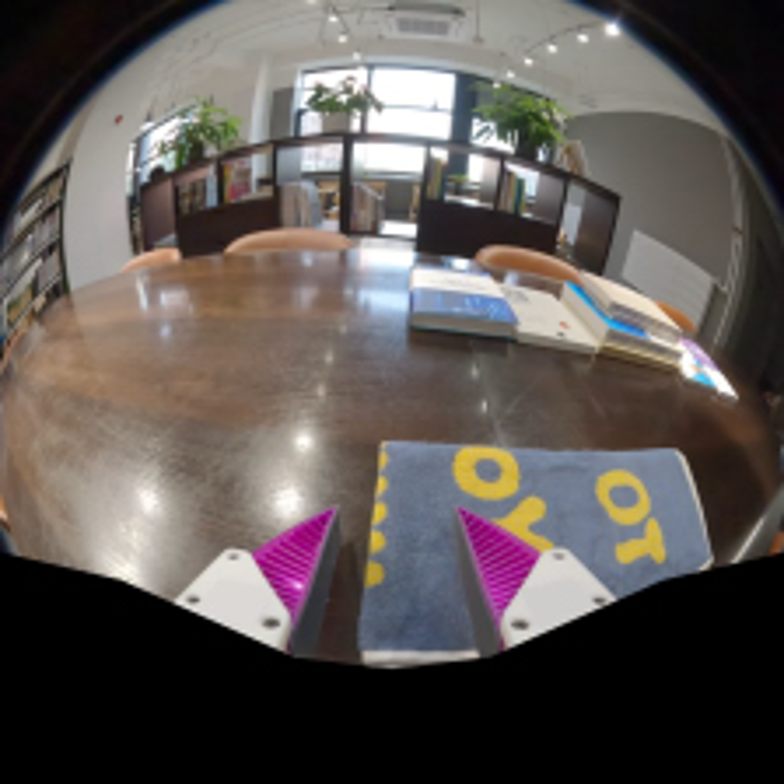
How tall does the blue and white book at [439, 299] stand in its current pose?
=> Around 3.2 cm
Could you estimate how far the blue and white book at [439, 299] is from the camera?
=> Around 43.4 cm
